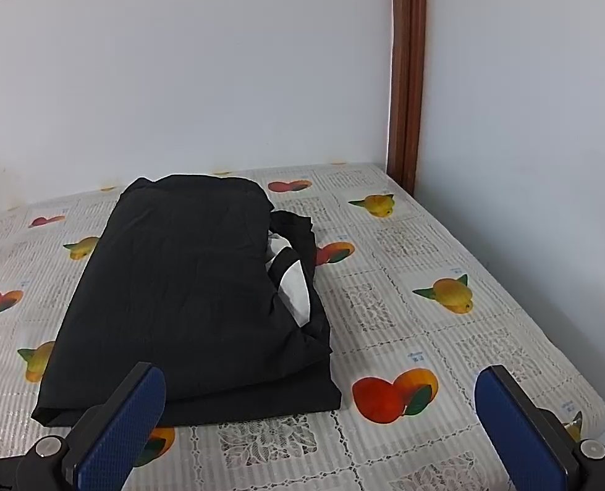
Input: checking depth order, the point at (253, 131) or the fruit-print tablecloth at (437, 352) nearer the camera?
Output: The fruit-print tablecloth at (437, 352), by the look of it.
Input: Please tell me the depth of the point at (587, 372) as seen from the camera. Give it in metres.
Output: Maybe 0.365 m.
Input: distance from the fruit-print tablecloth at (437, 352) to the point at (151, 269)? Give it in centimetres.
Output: About 30.5 cm, straight-line.
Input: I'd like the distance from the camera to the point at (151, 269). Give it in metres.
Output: Depth: 0.366 m.
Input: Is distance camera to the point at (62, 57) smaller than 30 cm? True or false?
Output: False
